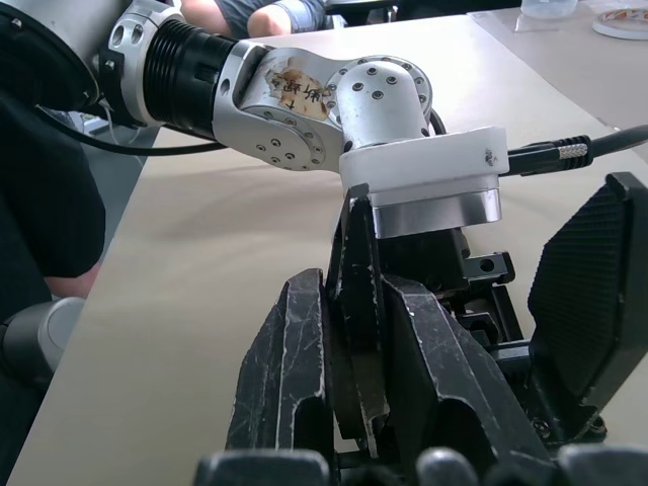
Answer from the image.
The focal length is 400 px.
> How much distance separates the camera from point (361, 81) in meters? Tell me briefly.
Looks like 0.199 m.
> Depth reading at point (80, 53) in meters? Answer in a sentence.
It's 0.206 m away.
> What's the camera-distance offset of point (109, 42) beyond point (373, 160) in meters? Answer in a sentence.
Point (109, 42) is farther by 0.091 m.
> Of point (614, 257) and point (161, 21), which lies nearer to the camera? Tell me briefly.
Closer: point (614, 257)
